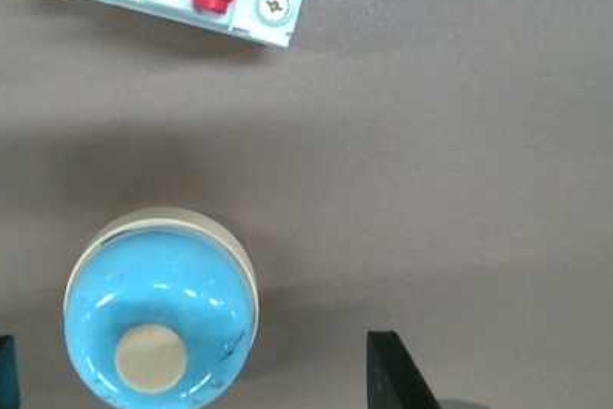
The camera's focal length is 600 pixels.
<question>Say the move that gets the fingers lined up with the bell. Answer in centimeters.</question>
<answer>0.9 cm to the left, 0.8 cm up</answer>
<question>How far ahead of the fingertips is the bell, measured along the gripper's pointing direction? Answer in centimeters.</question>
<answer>0.5 cm</answer>
